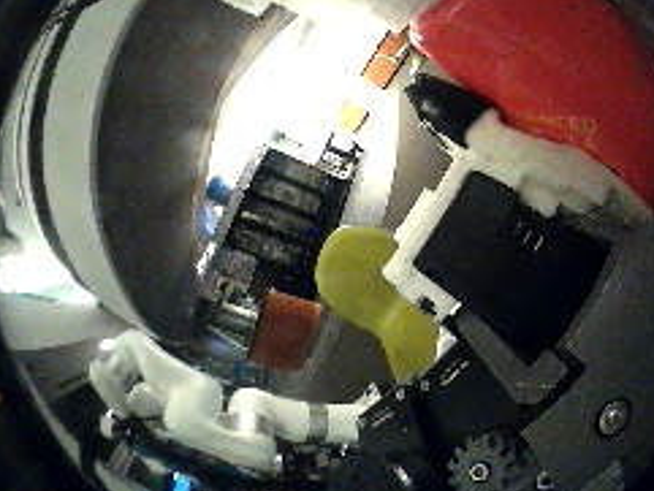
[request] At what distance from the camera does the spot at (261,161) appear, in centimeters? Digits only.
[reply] 345.2
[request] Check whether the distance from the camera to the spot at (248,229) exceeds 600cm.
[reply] nope
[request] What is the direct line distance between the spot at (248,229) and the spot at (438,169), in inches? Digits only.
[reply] 122.9
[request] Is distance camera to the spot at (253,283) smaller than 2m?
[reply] nope
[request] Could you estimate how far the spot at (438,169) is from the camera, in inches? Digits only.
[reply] 65.6
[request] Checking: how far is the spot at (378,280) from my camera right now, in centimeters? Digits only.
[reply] 85.8
